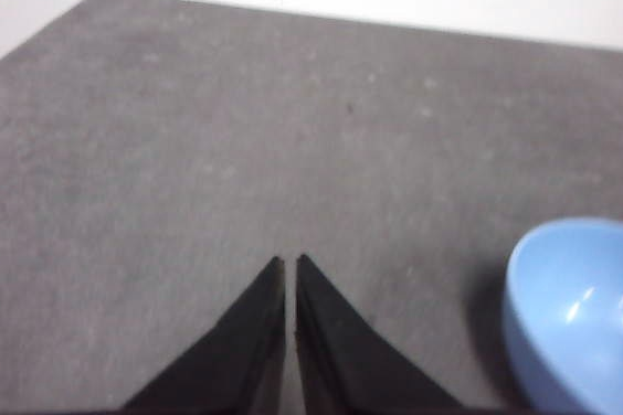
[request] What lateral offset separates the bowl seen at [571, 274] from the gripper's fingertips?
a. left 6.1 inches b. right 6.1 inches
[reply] b. right 6.1 inches
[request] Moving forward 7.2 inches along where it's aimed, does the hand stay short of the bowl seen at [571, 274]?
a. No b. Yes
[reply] a. No
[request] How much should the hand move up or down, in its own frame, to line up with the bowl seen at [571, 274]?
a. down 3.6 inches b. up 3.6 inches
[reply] a. down 3.6 inches
